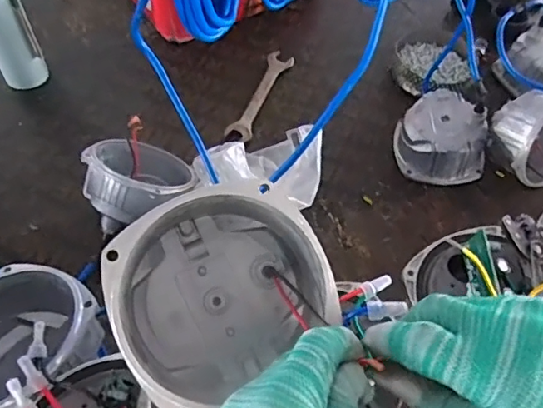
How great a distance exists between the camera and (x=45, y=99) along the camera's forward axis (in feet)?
2.84

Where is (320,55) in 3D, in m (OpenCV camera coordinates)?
(0.088, -0.266, 0.933)

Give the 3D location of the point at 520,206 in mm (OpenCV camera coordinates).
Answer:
(371, 4, 772)

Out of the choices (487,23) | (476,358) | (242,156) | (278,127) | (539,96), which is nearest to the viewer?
(476,358)

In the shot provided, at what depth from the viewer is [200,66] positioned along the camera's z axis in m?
0.91

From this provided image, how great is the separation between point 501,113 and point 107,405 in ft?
2.11

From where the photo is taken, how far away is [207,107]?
0.85 meters

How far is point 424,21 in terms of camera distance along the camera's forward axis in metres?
1.01

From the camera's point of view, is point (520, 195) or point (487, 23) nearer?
point (520, 195)

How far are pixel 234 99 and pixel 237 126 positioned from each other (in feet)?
0.21

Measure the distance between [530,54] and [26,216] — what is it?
0.81 m

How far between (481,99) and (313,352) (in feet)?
1.89

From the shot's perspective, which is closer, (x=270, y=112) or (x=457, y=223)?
(x=457, y=223)

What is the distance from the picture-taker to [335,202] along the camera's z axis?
75.8 cm

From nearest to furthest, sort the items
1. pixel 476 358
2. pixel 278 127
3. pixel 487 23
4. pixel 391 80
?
1. pixel 476 358
2. pixel 278 127
3. pixel 391 80
4. pixel 487 23

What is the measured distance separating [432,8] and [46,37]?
2.449 ft

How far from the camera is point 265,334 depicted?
0.38 m

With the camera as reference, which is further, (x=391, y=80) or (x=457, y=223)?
(x=391, y=80)

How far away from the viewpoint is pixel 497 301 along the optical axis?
0.29 meters

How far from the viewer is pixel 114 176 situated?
0.62m

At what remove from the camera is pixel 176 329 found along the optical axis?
1.205 ft

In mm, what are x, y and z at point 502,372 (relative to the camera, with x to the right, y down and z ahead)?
(108, 79, 242)

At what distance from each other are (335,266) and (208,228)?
36.0 centimetres
